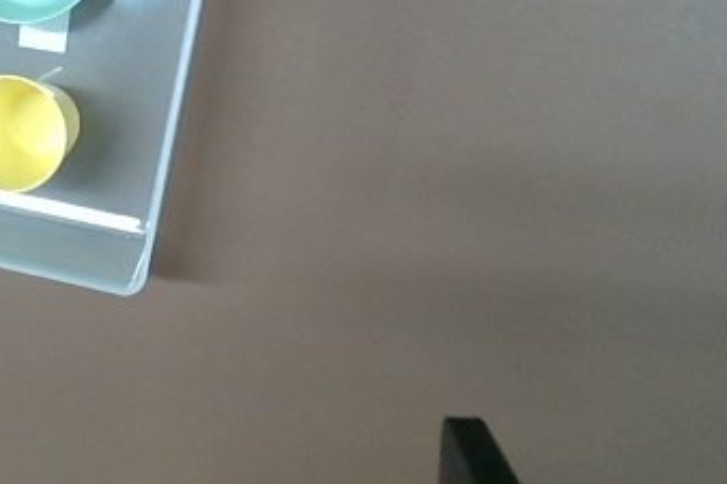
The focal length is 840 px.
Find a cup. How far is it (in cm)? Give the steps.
Position in the image: (16, 125)
Opposite edges: (13, 76), (13, 190)
Apparent size = 190 − 76 = 114 px
True size ≈ 7.6 cm
Distance = focal length × true size / apparent size = 840 × 7.6 / 114 = 56.0 cm
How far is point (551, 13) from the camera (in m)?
0.59
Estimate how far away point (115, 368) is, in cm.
63.4
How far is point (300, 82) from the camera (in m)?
0.61
